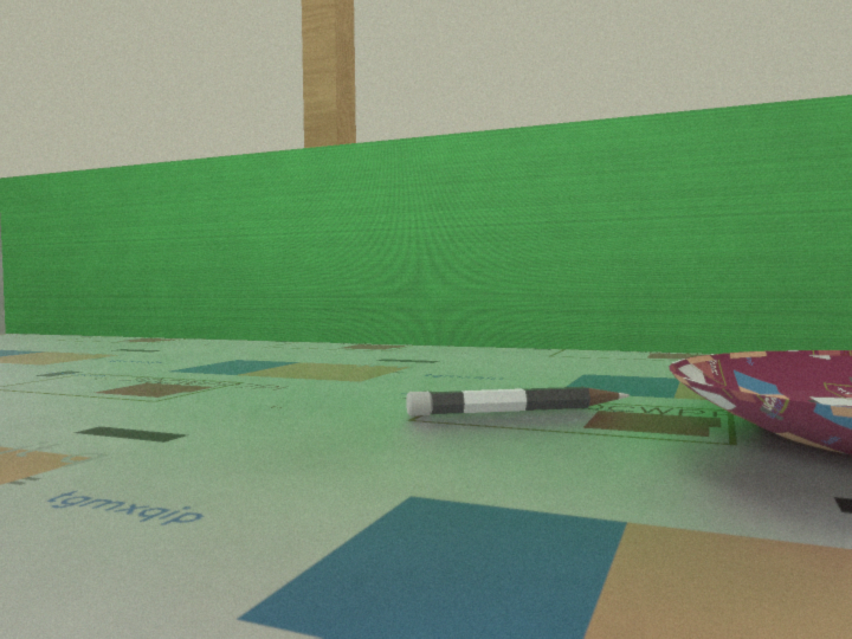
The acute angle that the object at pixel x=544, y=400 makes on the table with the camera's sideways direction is 9 degrees.
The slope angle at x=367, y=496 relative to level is 0 degrees.
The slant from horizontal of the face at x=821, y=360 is 40 degrees.
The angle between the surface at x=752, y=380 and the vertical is 61 degrees.
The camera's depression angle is 3 degrees.
